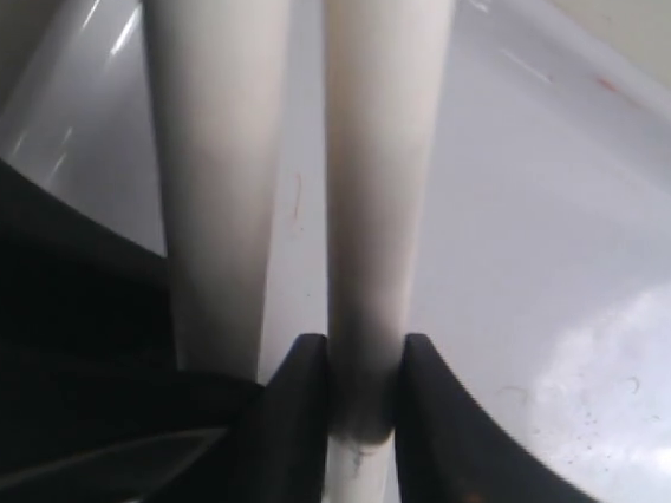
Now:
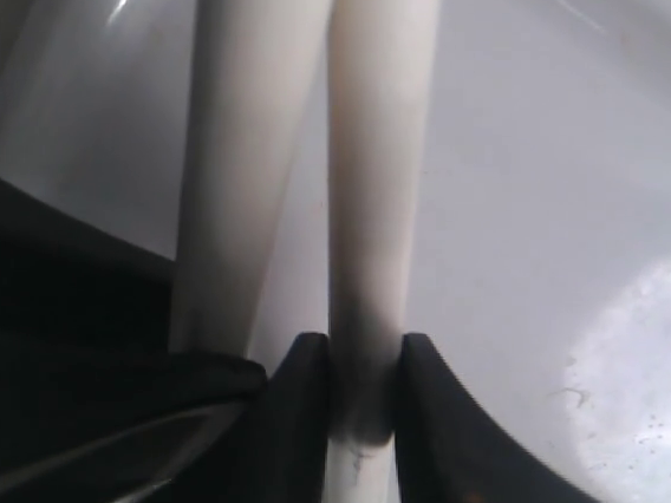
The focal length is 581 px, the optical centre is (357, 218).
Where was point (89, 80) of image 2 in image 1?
[79, 121]
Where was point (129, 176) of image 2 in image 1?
[114, 204]
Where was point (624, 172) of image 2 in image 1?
[552, 198]
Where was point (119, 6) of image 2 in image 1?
[108, 57]
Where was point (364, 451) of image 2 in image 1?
moved
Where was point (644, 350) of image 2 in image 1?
[576, 354]
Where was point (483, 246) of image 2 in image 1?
[432, 263]
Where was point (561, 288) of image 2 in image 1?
[502, 300]
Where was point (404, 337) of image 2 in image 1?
on the gripper
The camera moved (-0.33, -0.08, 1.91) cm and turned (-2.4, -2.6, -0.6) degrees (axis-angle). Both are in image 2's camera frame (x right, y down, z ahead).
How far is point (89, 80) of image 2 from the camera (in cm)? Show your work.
Same point in image 1: (79, 121)
Lens distortion: small
Without the rotation = (79, 121) rotated by (2.4, 2.6, 0.6) degrees = (110, 95)
Disparity in x = 110 − 89 = 21 px
Pixels from centre = 110 − 357 = -247 px
Depth = (focal length × move right − pixels from centre × move ahead) / disparity = (581 × (-0.33) − (-247) × 1.91) / 21 = (-191.73 − (-471.77)) / 21 = 280.04 / 21 = 13.3 cm
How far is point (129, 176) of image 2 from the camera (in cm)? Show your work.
Same point in image 1: (114, 204)
Lens distortion: small
Without the rotation = (114, 204) rotated by (2.4, 2.6, 0.6) degrees = (144, 178)
Disparity in x = 144 − 129 = 15 px
Pixels from centre = 144 − 357 = -213 px
Depth = (focal length × move right − pixels from centre × move ahead) / disparity = (581 × (-0.33) − (-213) × 1.91) / 15 = (-191.73 − (-406.83)) / 15 = 215.1 / 15 = 14.3 cm
